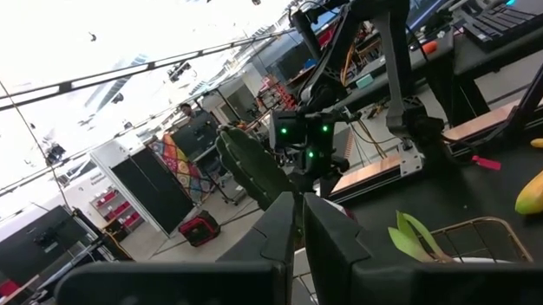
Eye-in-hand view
Operator: Tell me which of the point at x=495, y=29 and the point at x=278, y=29 is more distant from the lens.
Robot: point at x=278, y=29
Operator: Which would the camera see as farther away: the point at x=343, y=284 or the point at x=440, y=178?
Robot: point at x=440, y=178
Operator: Between the point at x=204, y=250 and the point at x=279, y=285, which is further from where the shot was taken?
Robot: point at x=204, y=250
Operator: what is distance between the point at x=279, y=285 and the point at x=204, y=250
I need it in cm.
Robot: 392.1
Operator: What distance is the point at x=14, y=263 from the camera at? I need it in cm.
Robot: 248.1
Operator: Tell me the distance between the point at x=495, y=29 and the point at x=440, y=178. I need it in cm.
Robot: 61.8
